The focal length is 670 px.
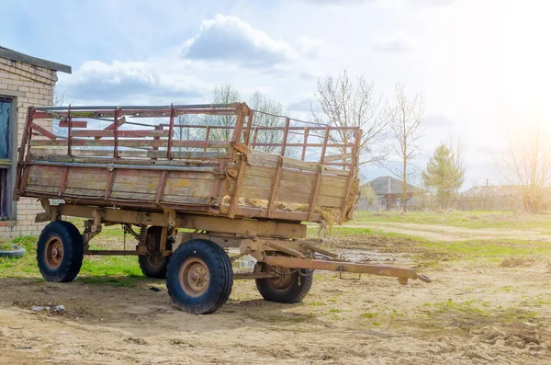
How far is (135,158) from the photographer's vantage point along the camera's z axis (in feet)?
30.8

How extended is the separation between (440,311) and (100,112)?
574 centimetres

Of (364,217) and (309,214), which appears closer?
(309,214)

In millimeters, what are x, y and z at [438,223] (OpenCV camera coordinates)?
(7785, 1974, 31859)

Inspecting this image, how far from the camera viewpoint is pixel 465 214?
1542 inches

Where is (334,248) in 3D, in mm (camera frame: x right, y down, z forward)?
(1669, 1863, 18797)

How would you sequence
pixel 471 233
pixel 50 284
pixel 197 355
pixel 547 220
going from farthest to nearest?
pixel 547 220, pixel 471 233, pixel 50 284, pixel 197 355

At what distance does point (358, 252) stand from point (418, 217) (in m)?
18.9

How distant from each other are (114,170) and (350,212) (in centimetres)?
356

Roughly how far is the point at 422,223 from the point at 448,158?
25835 millimetres

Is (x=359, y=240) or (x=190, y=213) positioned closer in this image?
(x=190, y=213)

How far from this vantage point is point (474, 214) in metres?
38.2

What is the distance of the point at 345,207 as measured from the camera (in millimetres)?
10031

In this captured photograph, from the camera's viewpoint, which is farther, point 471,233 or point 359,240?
point 471,233

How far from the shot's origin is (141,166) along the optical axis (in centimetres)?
908

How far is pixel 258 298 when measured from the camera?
1031cm

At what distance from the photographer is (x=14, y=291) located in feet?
32.6

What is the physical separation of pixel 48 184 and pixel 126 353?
5.16 metres

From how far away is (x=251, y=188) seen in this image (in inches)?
336

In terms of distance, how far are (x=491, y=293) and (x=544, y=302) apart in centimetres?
112

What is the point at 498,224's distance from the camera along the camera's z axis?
30906mm

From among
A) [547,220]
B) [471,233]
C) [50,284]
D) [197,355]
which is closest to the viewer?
[197,355]

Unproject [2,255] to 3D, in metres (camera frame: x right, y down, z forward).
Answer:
(-5.62, 1.49, 13.72)
